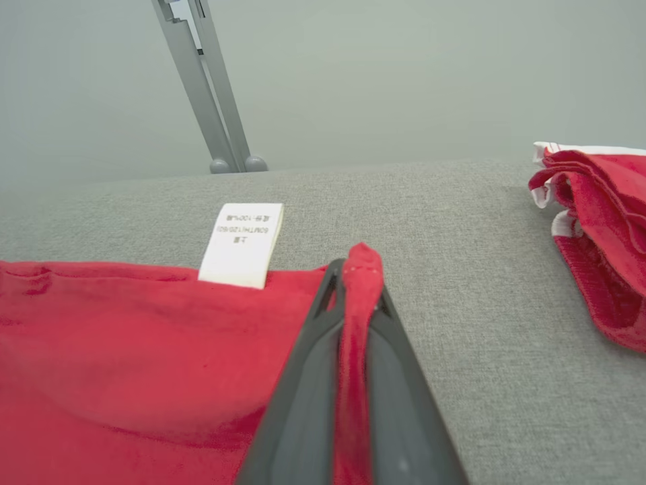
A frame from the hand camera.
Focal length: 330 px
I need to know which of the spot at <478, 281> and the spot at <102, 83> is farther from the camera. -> The spot at <102, 83>
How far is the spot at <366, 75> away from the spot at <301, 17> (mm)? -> Around 129 mm
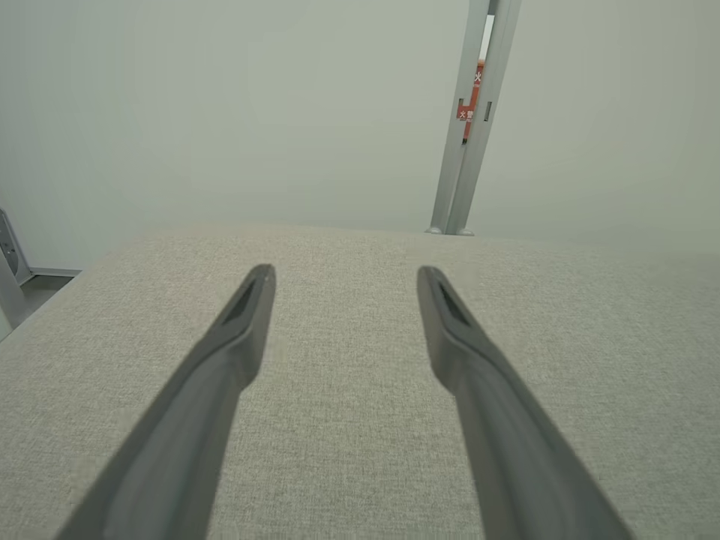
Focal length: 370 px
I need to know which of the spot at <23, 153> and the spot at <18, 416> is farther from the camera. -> The spot at <23, 153>
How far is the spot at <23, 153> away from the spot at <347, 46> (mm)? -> Around 727 mm
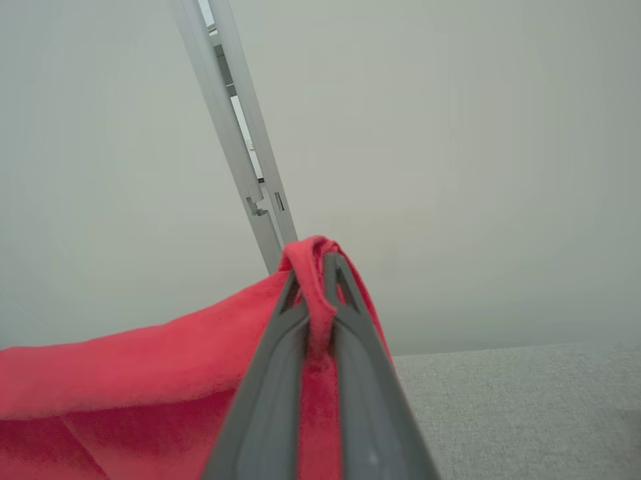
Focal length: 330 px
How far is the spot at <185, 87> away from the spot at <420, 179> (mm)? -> Around 412 mm
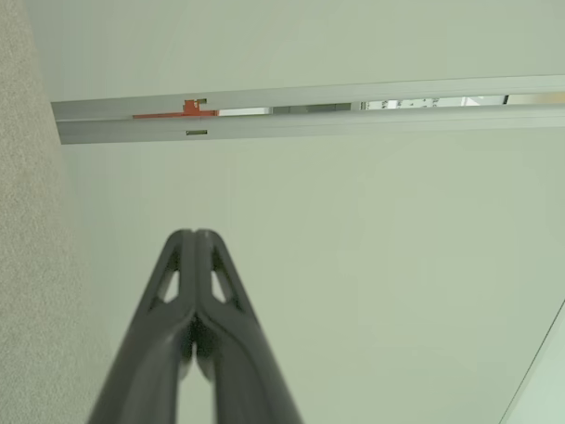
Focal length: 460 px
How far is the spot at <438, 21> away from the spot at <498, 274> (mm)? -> Around 534 mm
